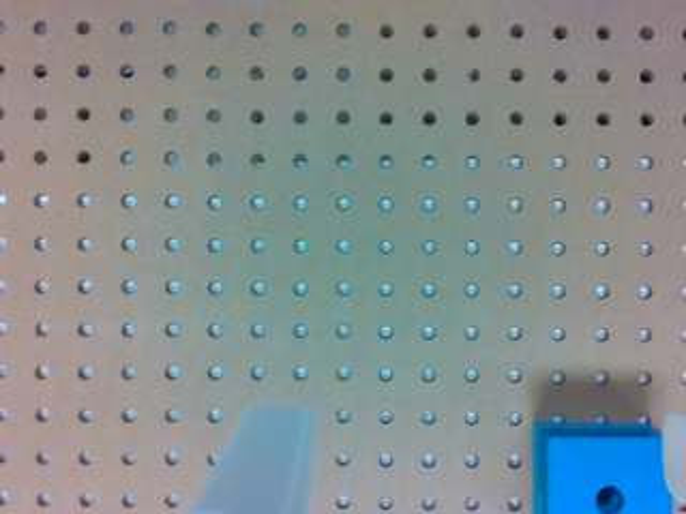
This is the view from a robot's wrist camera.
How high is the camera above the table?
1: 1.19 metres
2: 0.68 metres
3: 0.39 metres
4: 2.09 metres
3
